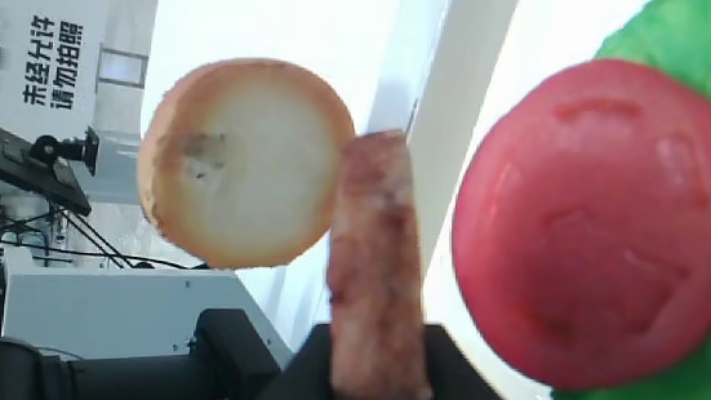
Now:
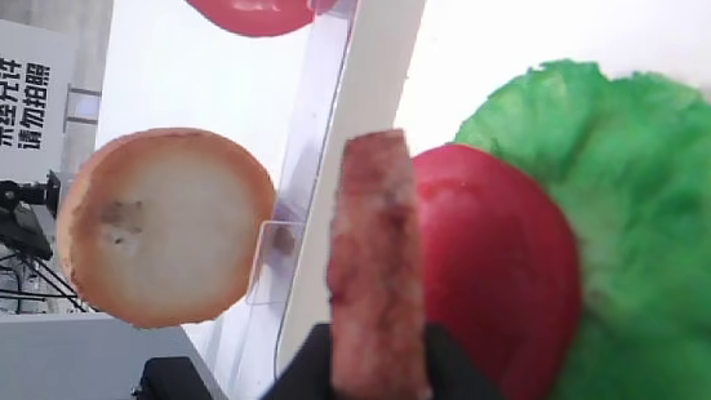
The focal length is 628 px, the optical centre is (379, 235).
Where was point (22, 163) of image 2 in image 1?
[56, 122]
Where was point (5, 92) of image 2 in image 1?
[39, 50]
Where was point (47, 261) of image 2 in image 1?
[85, 216]
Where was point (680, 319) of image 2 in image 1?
out of view
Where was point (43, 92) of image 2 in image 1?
[75, 51]
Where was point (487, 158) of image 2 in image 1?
[640, 73]
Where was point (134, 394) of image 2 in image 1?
[189, 344]
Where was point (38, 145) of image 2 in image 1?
[70, 105]
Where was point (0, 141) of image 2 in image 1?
[33, 100]
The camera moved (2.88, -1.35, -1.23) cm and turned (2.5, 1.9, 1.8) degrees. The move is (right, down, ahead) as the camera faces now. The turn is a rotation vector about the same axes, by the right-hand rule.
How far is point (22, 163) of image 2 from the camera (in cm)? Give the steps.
Match in image 1: (56, 122)
Lens distortion: small
Corrected for the turn = (56, 122) rotated by (-2.5, -1.9, -1.8) degrees = (28, 159)
Disparity in x = 28 − 22 = 6 px, too small to triangulate
Depth ≈ 275.6 cm
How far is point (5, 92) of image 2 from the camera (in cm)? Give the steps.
Match in image 1: (39, 50)
Lens distortion: small
Corrected for the turn = (39, 50) rotated by (-2.5, -1.9, -1.8) degrees = (10, 87)
Disparity in x = 10 − 5 = 5 px, too small to triangulate
Depth ≈ 266.7 cm
